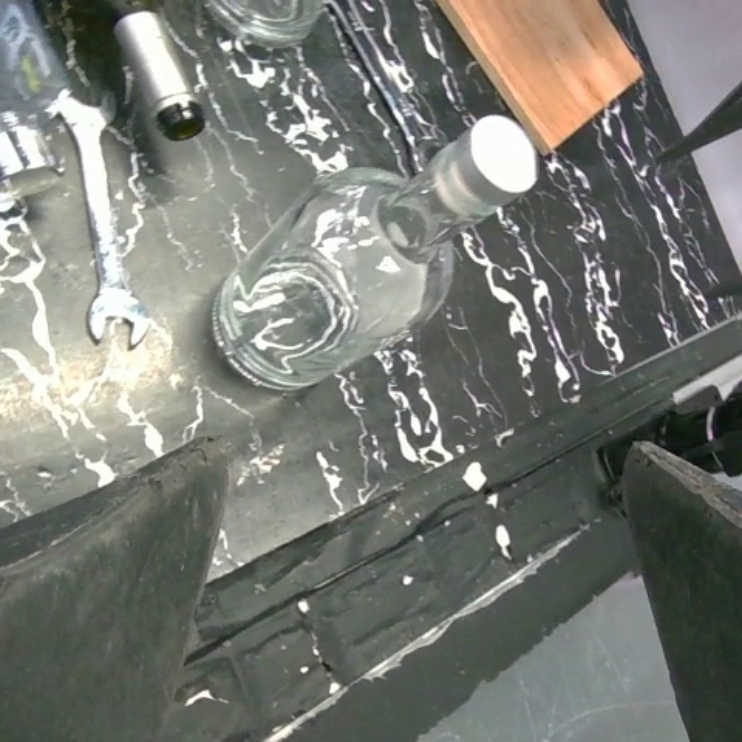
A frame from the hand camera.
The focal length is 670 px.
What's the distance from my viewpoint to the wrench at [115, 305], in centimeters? 39.6 cm.
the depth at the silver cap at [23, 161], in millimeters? 339 mm.
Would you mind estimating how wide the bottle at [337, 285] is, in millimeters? 89 mm.
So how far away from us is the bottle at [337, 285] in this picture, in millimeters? 331 mm.
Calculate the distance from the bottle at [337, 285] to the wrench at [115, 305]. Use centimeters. 15.6 cm.
